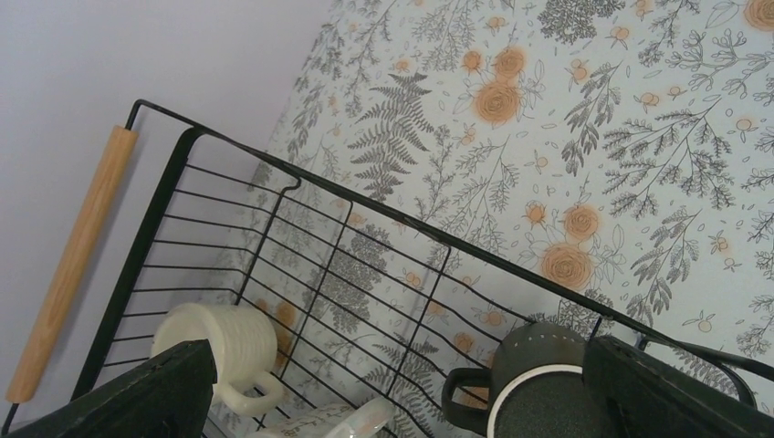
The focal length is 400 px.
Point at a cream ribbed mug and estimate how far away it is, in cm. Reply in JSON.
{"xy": [237, 330], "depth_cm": 38.6}
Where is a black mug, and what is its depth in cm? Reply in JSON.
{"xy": [533, 382], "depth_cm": 20.8}
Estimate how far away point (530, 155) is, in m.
0.371
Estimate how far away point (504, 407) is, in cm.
21.1
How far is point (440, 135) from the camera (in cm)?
41.4
